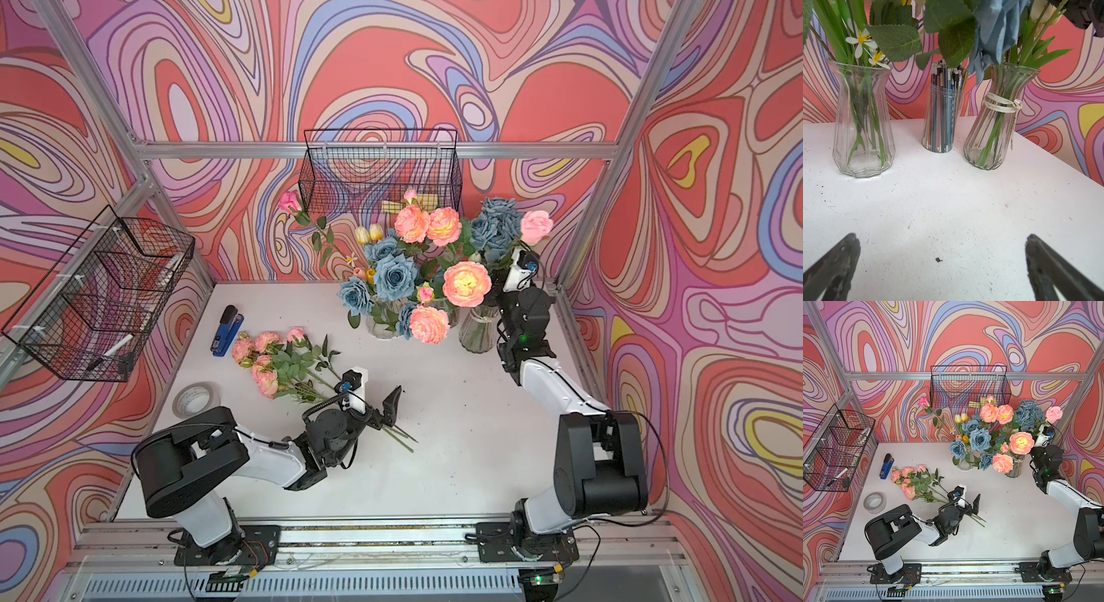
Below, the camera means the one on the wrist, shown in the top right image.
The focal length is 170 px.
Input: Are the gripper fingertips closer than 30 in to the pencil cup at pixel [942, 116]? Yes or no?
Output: yes
